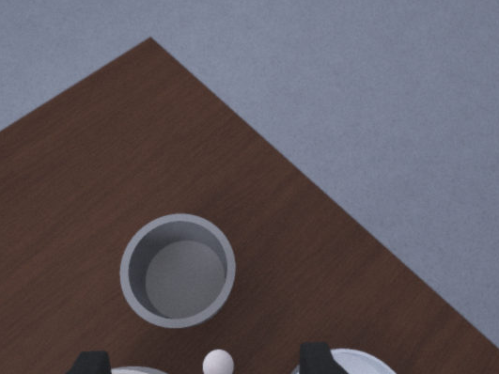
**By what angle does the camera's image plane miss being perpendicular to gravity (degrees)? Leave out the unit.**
25

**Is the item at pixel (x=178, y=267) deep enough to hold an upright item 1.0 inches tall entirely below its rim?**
yes

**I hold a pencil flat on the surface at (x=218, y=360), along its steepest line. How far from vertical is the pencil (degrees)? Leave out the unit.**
90

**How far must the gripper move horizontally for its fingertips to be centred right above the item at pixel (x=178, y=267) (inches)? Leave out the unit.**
2.0

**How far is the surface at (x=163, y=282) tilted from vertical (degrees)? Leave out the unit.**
90

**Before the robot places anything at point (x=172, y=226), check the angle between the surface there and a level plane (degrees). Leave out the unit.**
89

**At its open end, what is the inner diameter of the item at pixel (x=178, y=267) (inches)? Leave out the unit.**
2.3

